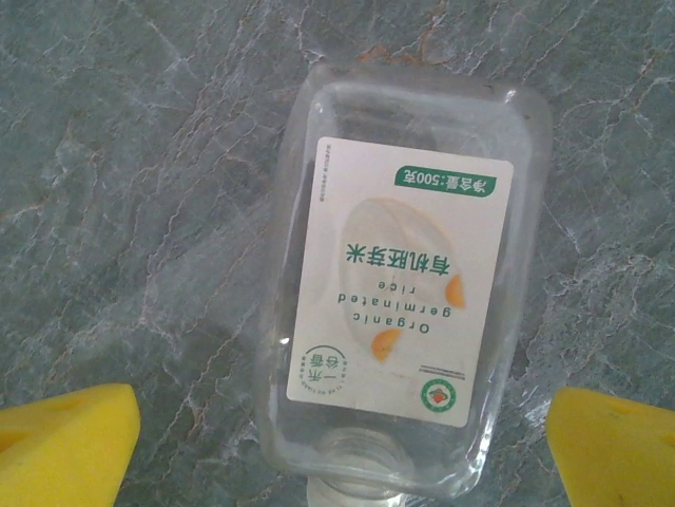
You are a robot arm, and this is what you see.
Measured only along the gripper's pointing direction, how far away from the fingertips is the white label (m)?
0.055
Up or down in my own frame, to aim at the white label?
up
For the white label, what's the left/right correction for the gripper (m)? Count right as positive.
0.015
